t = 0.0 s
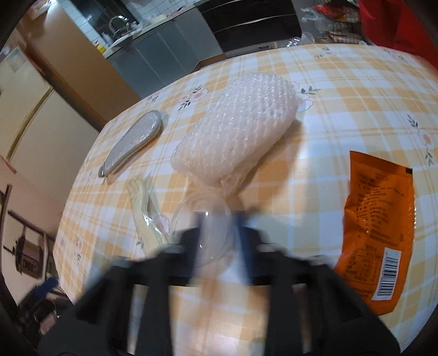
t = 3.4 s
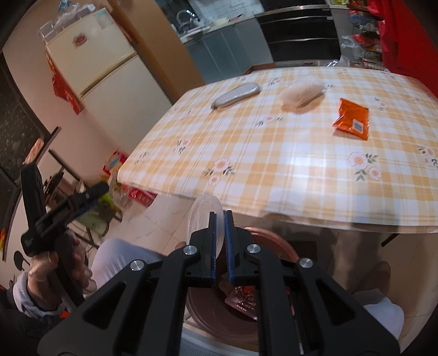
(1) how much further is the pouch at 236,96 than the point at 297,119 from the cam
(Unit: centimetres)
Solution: Approx. 15.4cm.
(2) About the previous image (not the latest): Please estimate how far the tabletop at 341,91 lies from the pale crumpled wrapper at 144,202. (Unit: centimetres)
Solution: Approx. 27.8cm.
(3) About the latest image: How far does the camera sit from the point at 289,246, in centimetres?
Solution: Approx. 28.8cm.
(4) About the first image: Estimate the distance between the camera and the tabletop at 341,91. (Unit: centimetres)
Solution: Approx. 14.7cm.
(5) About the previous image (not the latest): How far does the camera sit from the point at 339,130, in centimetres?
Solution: Approx. 12.8cm.
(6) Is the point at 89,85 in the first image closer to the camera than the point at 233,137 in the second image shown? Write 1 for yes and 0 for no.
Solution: 0
